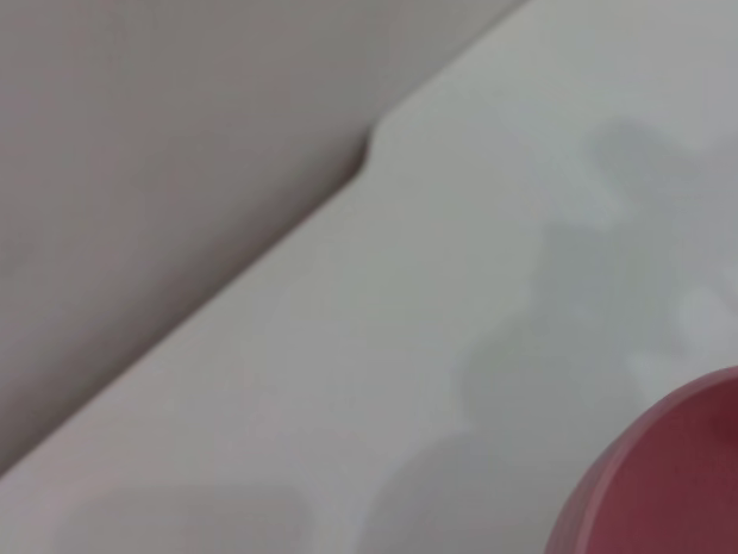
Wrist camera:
Operator: Determine whether pixel 243,317 is positioned at a distance of less than 29 centimetres from the camera.
Robot: Nope
Operator: Estimate depth: pixel 548,499. Reply in plain English.
Robot: The depth is 32.7 centimetres.
Operator: Tell me: pixel 438,156 or pixel 271,506, which is nearer the camera? Reply in plain English.
Robot: Pixel 271,506 is closest.
Operator: the depth at pixel 388,219? Reply in plain English.
Robot: 42.8 centimetres, roughly.
Operator: How much distance separates the camera from pixel 475,279? Reply in plain English.
Robot: Somewhere near 40.1 centimetres.
